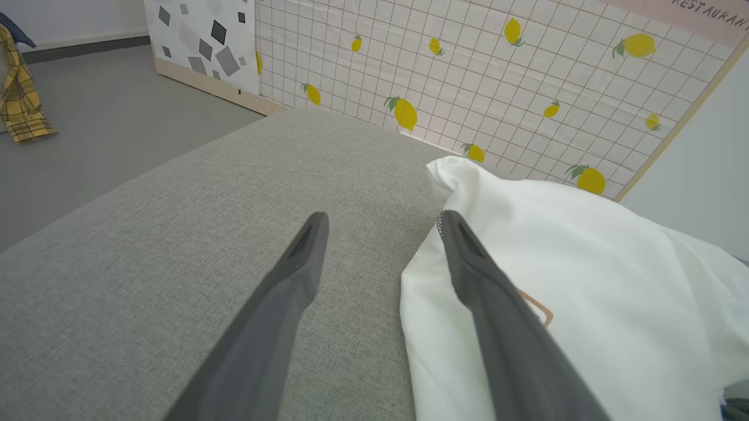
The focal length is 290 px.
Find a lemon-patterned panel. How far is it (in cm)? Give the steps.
Position in the image: (469, 71)
Edge pixels: (257, 22), (679, 116)
Size in pixels = √((679 - 257)² + (116 - 22)²) = 432 px
Physical size ≈ 119.8 cm
Depth = focal length · physical size / size in pixels = 290 · 119.8 / 432 = 80.4 cm
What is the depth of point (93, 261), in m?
0.191
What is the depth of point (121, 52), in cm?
136.4
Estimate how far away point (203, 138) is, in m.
0.942
